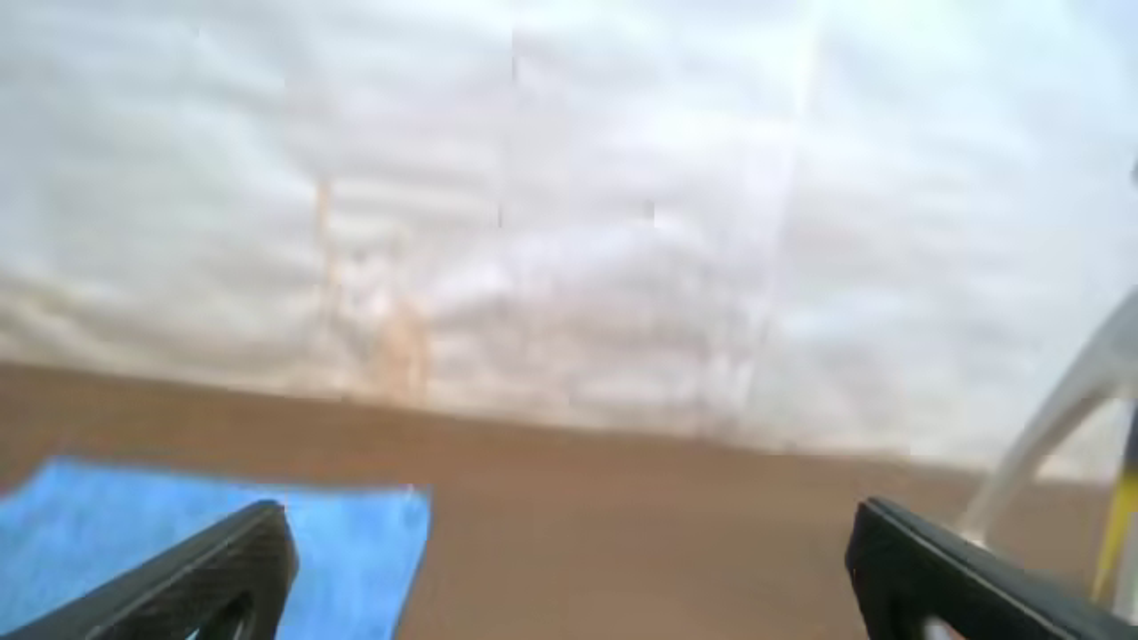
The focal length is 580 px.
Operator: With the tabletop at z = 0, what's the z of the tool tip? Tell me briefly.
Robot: The drop is 23.6 centimeters.
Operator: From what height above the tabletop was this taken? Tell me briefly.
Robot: The camera is at 29.8 centimeters.
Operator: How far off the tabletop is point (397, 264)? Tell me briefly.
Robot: Its height is 15.5 centimeters.
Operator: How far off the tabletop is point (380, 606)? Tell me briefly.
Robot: Its height is 0.0 centimeters.
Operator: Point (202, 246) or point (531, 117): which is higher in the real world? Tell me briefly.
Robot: Point (531, 117) is higher.
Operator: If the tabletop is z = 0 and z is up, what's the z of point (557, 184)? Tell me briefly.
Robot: Its height is 25.9 centimeters.
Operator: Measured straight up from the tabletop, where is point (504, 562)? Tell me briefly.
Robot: Its height is 0.0 centimeters.
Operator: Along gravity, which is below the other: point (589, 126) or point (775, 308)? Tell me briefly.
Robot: Point (775, 308) is lower.
